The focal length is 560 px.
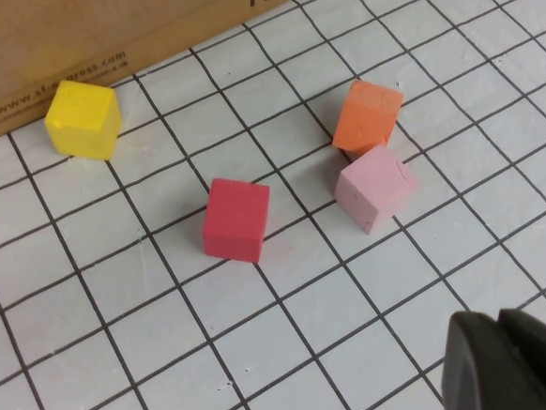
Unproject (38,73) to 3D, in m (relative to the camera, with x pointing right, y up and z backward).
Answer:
(-0.152, 0.086, -0.372)

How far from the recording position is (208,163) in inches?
15.64

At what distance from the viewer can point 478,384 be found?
0.280ft

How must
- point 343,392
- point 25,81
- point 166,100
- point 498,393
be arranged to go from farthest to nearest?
1. point 166,100
2. point 25,81
3. point 343,392
4. point 498,393

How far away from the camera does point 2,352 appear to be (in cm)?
33.2

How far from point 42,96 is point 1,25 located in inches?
2.82

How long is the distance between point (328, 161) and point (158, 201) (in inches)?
4.79

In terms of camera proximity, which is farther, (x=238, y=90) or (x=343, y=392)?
(x=238, y=90)

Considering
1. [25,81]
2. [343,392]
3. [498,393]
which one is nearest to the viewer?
[498,393]

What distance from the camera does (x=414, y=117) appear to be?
421 millimetres

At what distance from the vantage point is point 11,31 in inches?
13.10

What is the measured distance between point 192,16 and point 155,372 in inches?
9.86

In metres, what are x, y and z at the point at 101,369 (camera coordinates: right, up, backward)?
(-0.099, -0.095, -0.329)

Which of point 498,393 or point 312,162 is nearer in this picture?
point 498,393

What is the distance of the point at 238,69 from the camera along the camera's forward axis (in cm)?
43.8

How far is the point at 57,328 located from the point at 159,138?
0.481 ft

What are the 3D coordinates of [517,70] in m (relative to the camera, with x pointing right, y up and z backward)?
(0.189, 0.104, -0.444)

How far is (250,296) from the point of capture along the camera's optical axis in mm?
352

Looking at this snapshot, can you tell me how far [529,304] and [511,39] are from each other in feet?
0.732

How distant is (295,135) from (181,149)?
0.083 metres

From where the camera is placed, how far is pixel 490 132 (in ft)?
1.363

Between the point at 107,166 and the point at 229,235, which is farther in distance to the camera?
the point at 107,166

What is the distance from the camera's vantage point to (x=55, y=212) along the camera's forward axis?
0.375 metres
